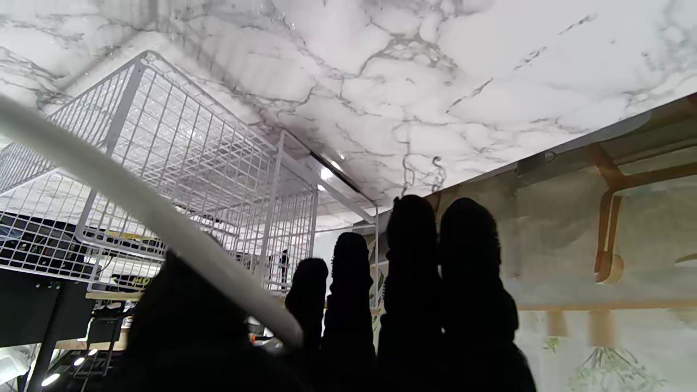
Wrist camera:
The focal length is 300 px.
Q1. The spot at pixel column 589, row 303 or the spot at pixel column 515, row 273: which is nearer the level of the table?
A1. spot at pixel column 515, row 273

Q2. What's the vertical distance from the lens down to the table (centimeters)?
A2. 19.5

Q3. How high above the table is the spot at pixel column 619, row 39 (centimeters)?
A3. 0.0

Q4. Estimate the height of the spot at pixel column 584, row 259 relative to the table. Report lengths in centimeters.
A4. 8.3

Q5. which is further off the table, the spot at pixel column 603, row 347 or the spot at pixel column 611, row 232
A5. spot at pixel column 603, row 347

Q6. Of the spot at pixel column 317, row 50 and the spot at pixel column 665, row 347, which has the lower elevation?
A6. spot at pixel column 317, row 50

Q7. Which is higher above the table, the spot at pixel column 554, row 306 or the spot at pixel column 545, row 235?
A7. spot at pixel column 554, row 306

